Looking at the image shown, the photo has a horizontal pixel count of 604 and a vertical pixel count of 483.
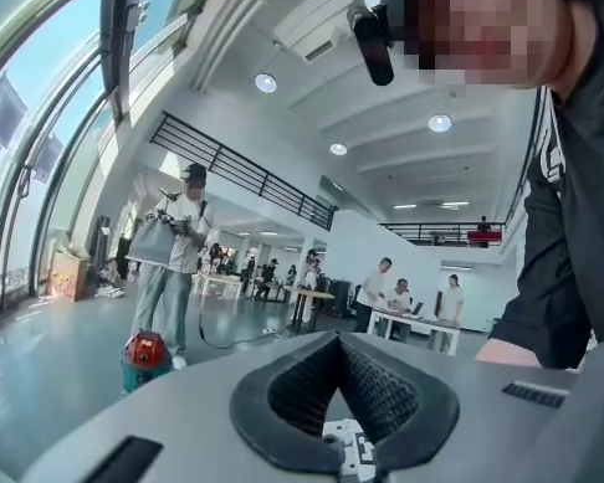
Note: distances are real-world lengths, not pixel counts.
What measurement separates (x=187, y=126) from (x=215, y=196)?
6.215 feet

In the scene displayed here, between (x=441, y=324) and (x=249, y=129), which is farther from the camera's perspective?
(x=249, y=129)

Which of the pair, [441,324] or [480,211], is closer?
[441,324]

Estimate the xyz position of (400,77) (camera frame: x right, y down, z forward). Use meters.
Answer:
(2.420, -4.419, 3.551)

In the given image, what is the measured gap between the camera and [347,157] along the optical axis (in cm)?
740.3

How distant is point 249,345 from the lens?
7.558 feet

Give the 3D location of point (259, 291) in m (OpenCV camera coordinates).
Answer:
(-1.403, 1.593, 5.982)

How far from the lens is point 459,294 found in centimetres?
298.7

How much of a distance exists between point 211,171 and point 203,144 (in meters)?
0.738

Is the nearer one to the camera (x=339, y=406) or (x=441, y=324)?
(x=339, y=406)

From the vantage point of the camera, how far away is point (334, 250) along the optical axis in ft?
22.145

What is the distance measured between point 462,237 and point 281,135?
7.346 meters

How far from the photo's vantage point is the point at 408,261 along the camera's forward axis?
4676mm

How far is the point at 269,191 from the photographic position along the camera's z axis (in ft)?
18.918

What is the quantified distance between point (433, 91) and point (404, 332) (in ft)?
19.850

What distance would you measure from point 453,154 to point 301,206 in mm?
5917

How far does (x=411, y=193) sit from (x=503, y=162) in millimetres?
4686

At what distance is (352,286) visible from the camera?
18.725 feet

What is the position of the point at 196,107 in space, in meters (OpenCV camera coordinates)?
(-2.776, -3.338, 3.963)

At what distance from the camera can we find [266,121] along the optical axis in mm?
5409

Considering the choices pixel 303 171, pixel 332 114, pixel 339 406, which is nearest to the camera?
pixel 339 406

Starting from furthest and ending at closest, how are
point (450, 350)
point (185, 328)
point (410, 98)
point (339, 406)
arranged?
1. point (410, 98)
2. point (185, 328)
3. point (450, 350)
4. point (339, 406)

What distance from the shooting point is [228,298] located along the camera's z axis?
16.080 feet
